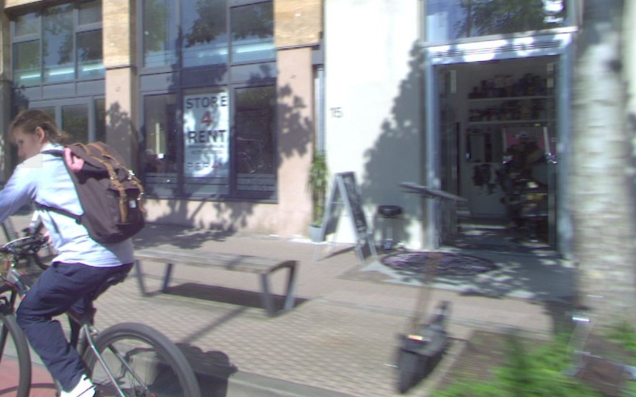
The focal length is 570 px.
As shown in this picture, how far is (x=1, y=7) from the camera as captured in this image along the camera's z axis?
6.36 metres

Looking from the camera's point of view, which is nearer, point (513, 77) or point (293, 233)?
point (293, 233)

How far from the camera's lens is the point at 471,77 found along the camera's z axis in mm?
12948

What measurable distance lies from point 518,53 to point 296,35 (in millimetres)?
3287

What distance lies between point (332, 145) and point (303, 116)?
0.71 metres

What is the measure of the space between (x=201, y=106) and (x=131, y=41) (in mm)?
1982

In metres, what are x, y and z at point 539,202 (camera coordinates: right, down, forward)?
(3.44, 0.03, 9.79)

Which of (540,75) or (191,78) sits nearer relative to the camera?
(191,78)

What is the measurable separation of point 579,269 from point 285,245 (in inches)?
153

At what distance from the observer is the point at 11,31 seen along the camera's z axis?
1212 cm

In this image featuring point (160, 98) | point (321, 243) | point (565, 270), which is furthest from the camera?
point (160, 98)

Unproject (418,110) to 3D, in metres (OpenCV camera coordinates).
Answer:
(1.43, -1.24, 8.60)

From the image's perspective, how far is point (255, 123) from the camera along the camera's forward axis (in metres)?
19.0

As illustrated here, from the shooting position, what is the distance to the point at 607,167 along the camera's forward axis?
377 cm

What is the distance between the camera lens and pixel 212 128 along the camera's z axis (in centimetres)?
1037

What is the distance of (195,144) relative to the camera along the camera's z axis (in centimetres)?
1051

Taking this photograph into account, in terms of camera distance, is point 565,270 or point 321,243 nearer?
point 565,270

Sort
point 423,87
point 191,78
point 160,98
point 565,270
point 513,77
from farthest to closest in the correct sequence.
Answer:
point 513,77, point 160,98, point 191,78, point 423,87, point 565,270

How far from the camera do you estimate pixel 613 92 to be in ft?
12.2

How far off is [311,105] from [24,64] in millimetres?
7793

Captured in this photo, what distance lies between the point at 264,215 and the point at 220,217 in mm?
923

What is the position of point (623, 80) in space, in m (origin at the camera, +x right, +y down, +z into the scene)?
(1.78, -0.69, 3.69)

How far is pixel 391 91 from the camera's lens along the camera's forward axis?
872cm
